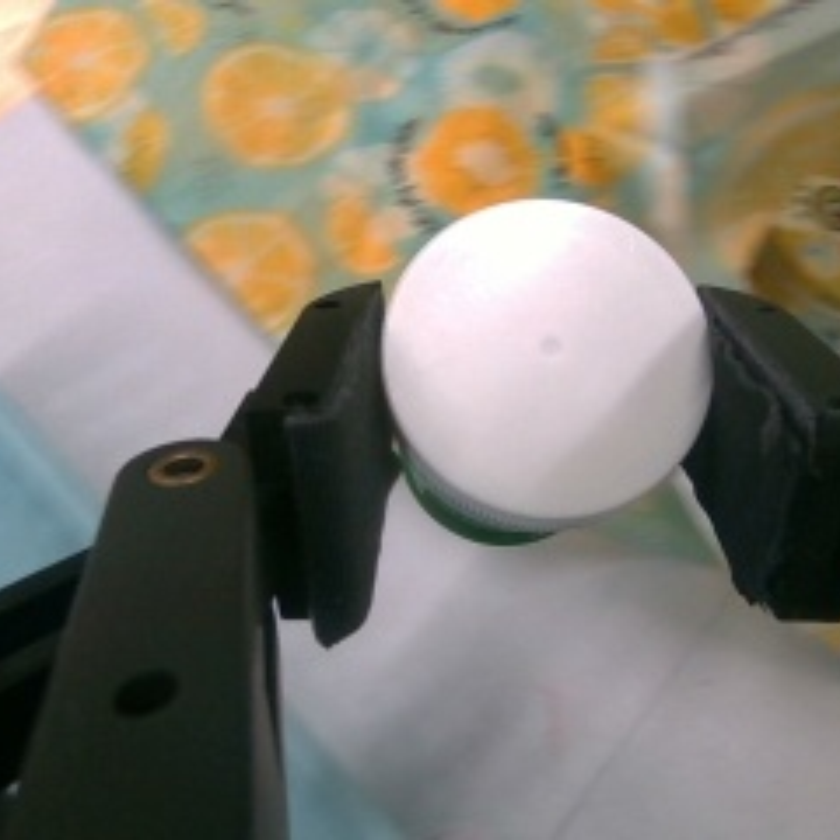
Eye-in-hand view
Prompt: will need to grip the white cap, how wide is it
A rough figure will do.
Response: 0.04 meters.

